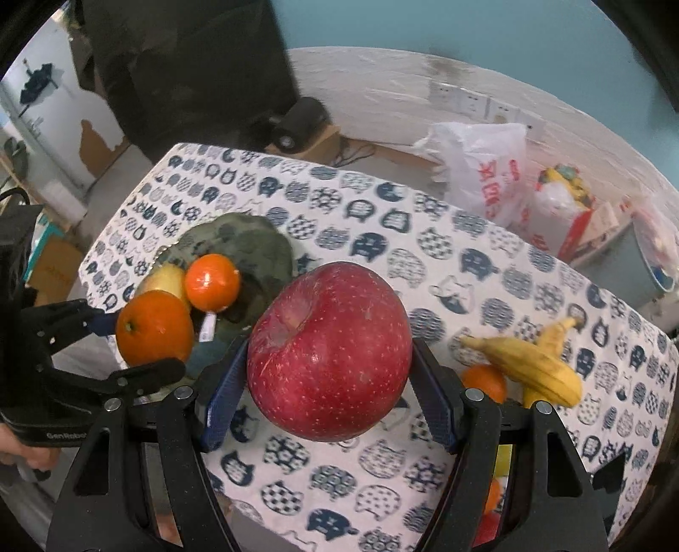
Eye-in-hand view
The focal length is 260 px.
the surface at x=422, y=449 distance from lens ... 19.4 centimetres
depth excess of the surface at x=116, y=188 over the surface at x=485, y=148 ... 92.9 centimetres
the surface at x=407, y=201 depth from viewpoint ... 29.1 centimetres
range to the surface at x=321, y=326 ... 8.2 centimetres
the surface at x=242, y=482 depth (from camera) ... 18.3 centimetres
